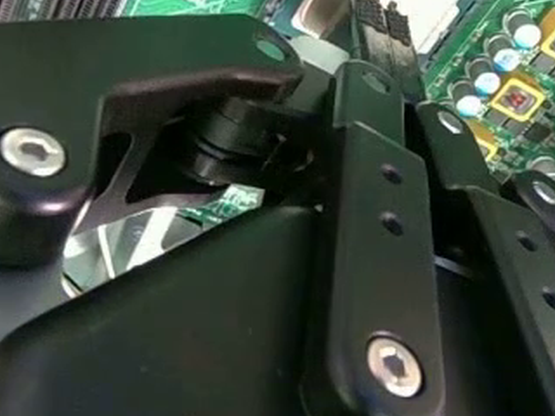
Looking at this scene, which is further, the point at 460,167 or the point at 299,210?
the point at 460,167

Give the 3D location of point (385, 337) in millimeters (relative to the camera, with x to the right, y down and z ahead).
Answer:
(11, 13, 70)

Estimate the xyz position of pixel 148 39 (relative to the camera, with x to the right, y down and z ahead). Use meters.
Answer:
(-0.019, -0.025, 0.101)

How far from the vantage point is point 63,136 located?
0.078 m

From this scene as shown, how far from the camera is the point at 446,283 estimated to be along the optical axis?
3.72 inches

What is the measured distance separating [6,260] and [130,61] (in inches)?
1.33

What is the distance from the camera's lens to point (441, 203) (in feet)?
0.362

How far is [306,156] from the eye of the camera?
11.7 centimetres

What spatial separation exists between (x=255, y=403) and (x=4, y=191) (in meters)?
0.032

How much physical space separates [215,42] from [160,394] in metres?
0.064

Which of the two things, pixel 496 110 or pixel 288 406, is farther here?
pixel 496 110

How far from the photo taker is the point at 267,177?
0.389 ft

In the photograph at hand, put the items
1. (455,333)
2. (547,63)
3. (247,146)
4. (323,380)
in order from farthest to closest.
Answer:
(547,63)
(247,146)
(455,333)
(323,380)

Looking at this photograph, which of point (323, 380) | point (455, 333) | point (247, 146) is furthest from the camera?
point (247, 146)

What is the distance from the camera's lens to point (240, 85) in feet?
0.355

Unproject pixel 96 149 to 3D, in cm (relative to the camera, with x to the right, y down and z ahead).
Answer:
(-2.0, -0.7, 7.9)

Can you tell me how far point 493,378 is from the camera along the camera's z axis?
0.083 meters

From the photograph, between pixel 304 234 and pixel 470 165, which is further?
pixel 470 165

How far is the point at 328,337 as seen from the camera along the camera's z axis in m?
0.068

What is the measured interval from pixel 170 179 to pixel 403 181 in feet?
0.128

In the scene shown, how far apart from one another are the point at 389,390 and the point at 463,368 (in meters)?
0.021

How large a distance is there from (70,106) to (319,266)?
3.5 centimetres

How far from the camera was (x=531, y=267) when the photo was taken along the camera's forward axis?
9.3 cm
